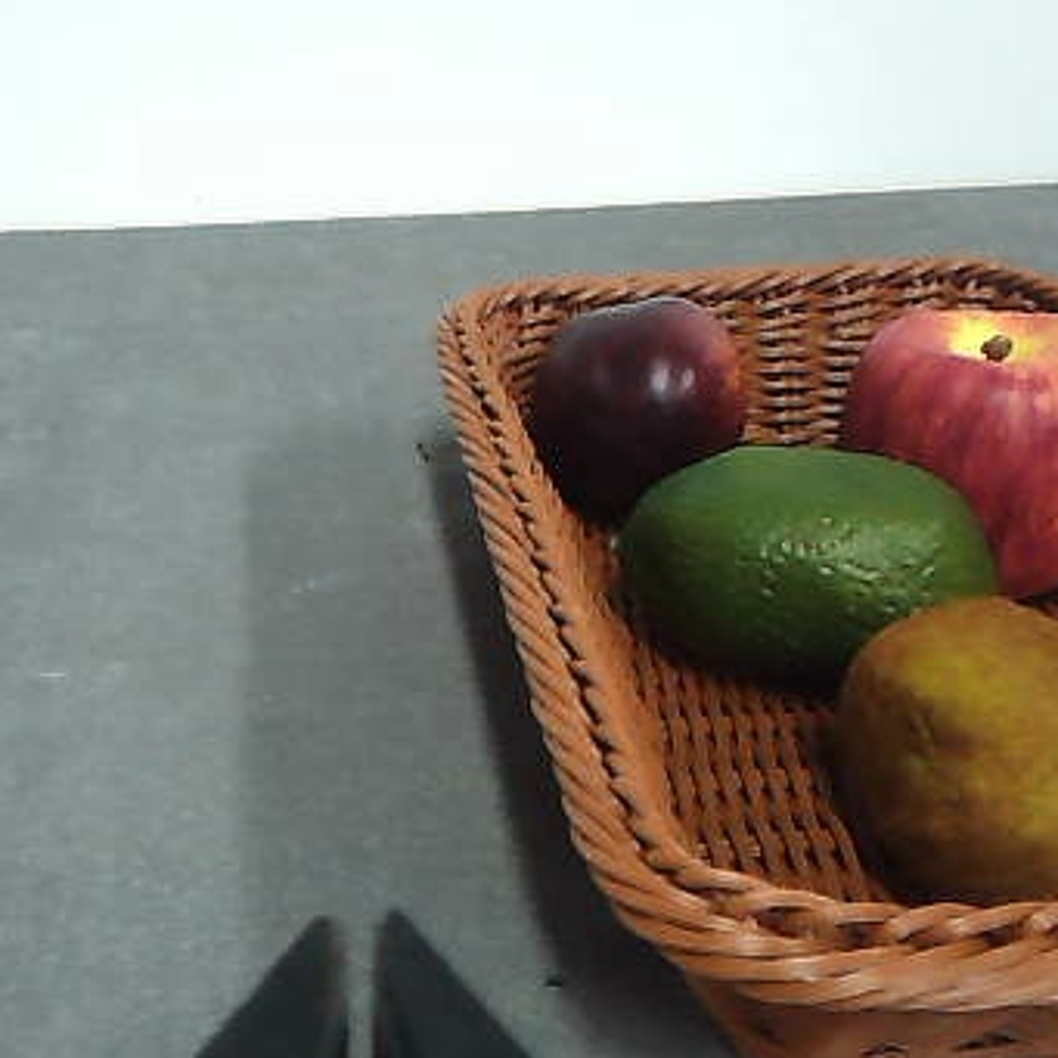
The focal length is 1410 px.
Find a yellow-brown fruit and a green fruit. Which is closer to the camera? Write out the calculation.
Yellow-brown fruit: pixel (1016, 749), depth: about 25.5 cm
Green fruit: pixel (805, 553), depth: about 31.0 cm
Compare the depths: 25.5 < 31.0
Answer: yellow-brown fruit
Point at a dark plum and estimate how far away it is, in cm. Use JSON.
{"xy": [637, 398], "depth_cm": 37.6}
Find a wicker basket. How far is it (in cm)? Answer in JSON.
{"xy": [805, 898], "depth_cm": 21.0}
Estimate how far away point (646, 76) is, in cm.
67.4
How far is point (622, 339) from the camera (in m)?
0.38
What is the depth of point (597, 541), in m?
0.40
